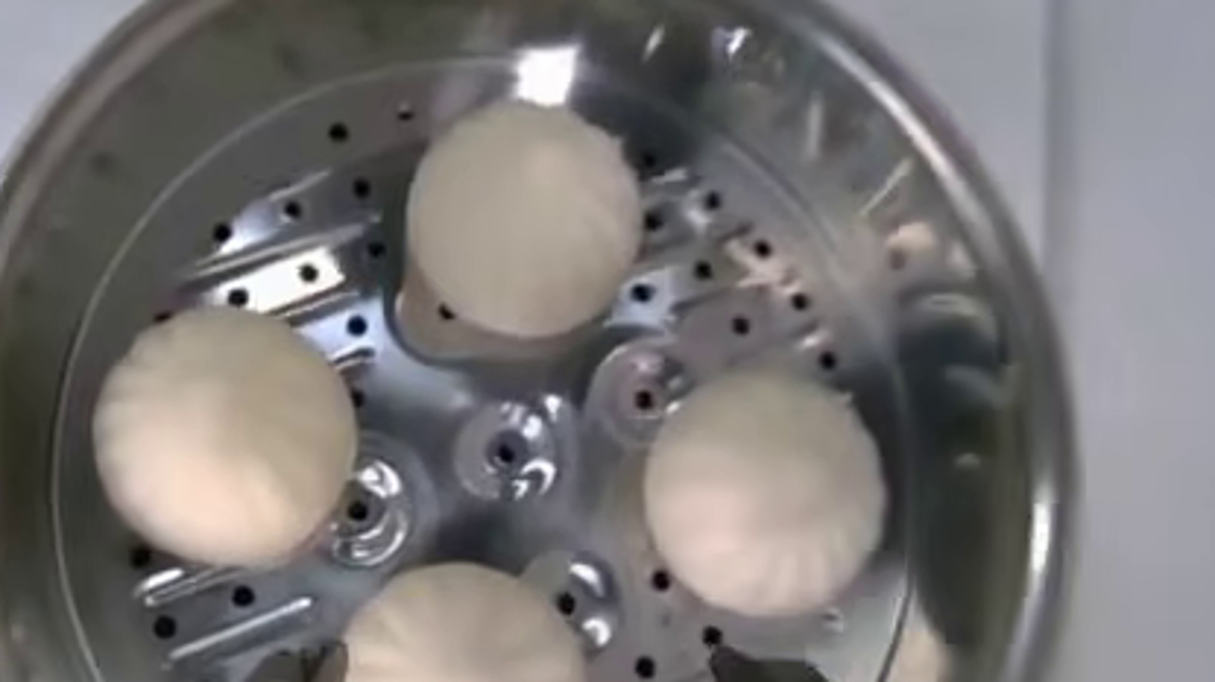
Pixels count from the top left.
open gripper how much for the cream-white baozi at column 226, row 434 (cm)? Answer: About 7.3 centimetres.
Where along the depth axis is the cream-white baozi at column 226, row 434, counting from the camera (cm)? Answer: I'd estimate 26.3 centimetres.
